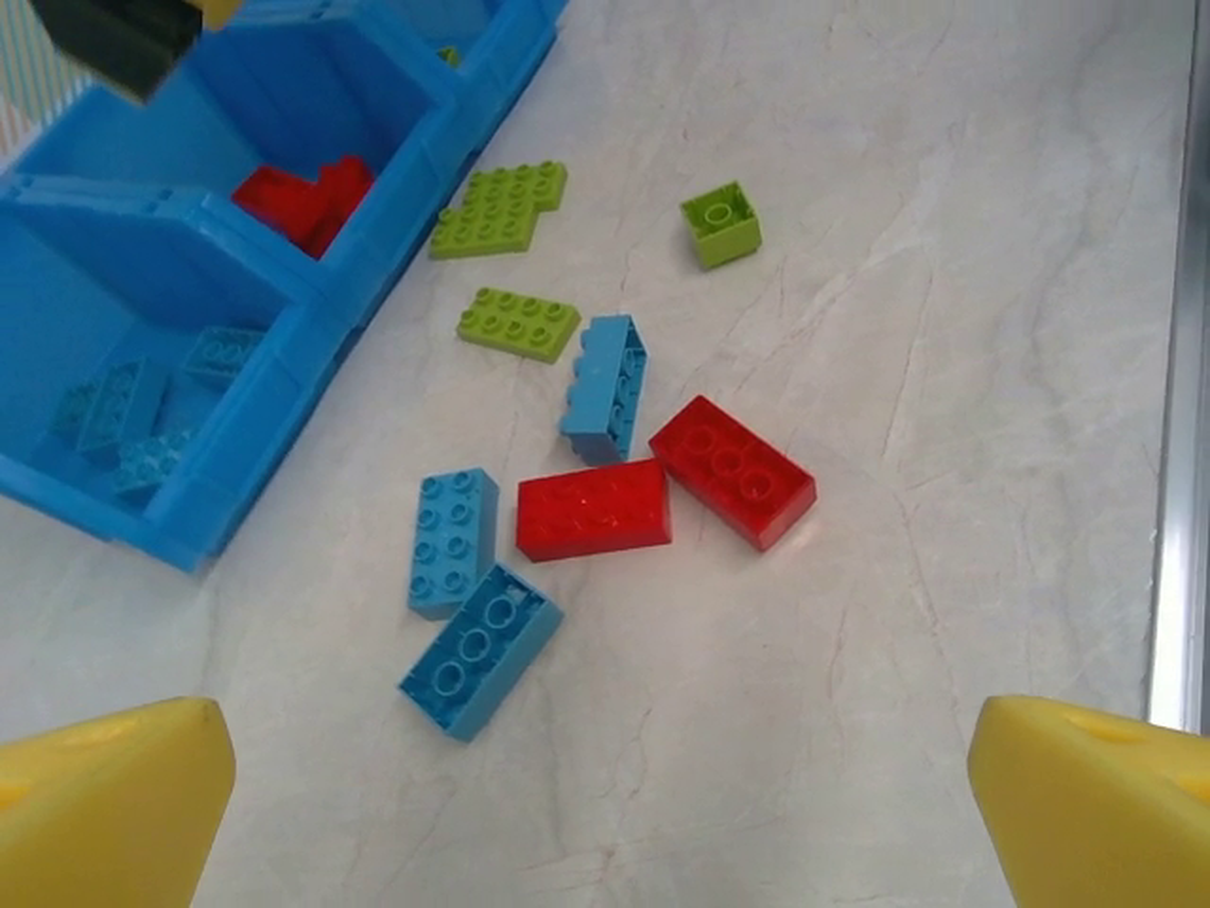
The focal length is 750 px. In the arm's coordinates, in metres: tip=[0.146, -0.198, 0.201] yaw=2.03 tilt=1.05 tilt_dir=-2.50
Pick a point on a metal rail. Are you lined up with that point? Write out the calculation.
Metal rail: pixel (1182, 379)
Where the gripper would land if lowered vertically: (771, 854)
Gap right in the image ~ 0.177 m
Gap up in the image ~ 0.155 m
Image right, in the arm's axes = (cos(yaw), sin(yaw)) = (cos(2.03), sin(2.03)) = (-0.443, 0.896)
Image up, in the arm's axes = (-sin(yaw), cos(yaw)) = (-0.896, -0.443)
Move = gap right * image right + gap up * image up = 0.177 * (-0.443, 0.896) + 0.155 * (-0.896, -0.443) = (-0.217, 0.090) m
New position = tip + move = (0.146, -0.198) + (-0.217, 0.090) = (-0.071, -0.108) m
Length of the move = sqrt((-0.217)**2 + 0.090**2) = 0.235 m
Lined up (within 0.02 m)? 0.235 >= 0.02, so no
